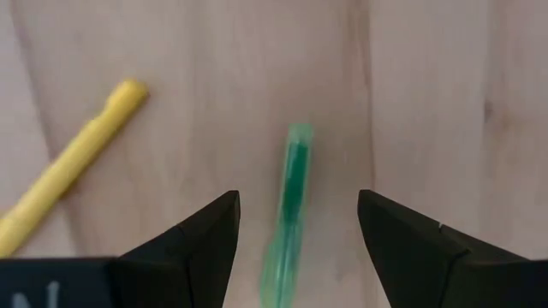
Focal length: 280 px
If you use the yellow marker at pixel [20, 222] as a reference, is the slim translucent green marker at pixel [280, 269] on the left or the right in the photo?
Right
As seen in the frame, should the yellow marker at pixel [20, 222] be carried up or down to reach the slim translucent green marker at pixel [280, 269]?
Down
